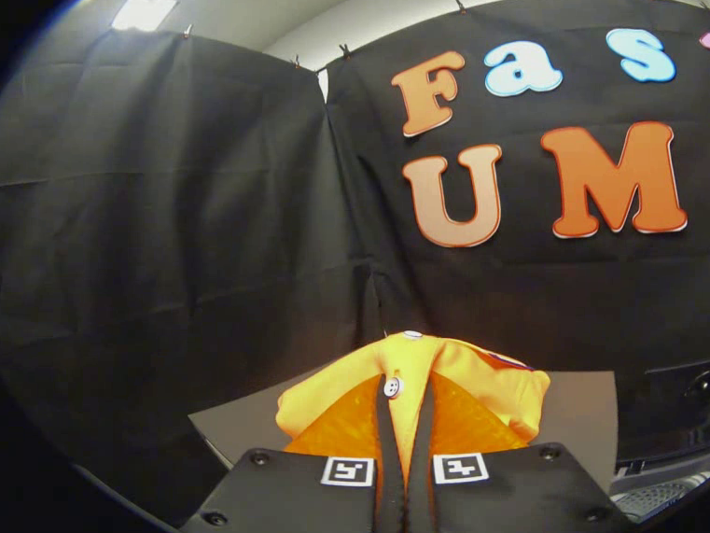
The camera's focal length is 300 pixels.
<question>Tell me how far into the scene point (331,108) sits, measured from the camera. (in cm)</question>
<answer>99.5 centimeters</answer>
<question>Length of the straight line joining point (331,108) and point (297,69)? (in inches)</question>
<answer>9.3 inches</answer>
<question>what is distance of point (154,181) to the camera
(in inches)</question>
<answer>23.3 inches</answer>
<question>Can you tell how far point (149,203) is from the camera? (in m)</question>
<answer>0.592 meters</answer>
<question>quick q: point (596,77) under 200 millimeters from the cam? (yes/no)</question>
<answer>No</answer>
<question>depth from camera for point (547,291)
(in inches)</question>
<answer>26.3 inches</answer>
